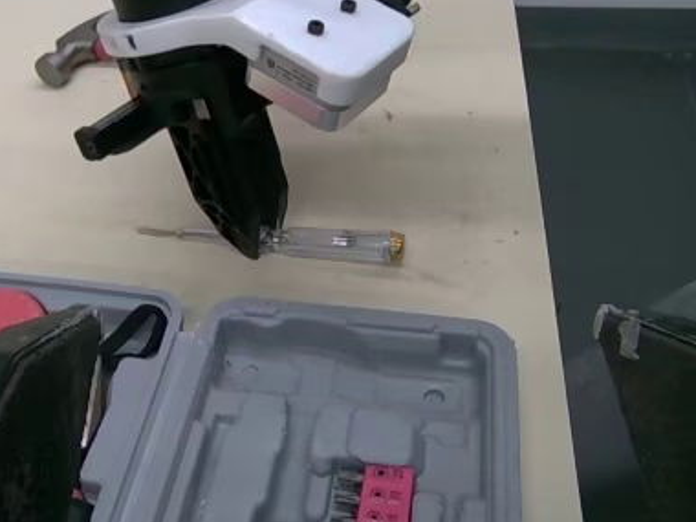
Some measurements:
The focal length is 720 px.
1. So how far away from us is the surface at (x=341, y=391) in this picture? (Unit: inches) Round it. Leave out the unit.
10
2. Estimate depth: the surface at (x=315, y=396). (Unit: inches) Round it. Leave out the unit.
10
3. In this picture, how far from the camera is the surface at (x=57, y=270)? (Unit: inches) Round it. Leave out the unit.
13
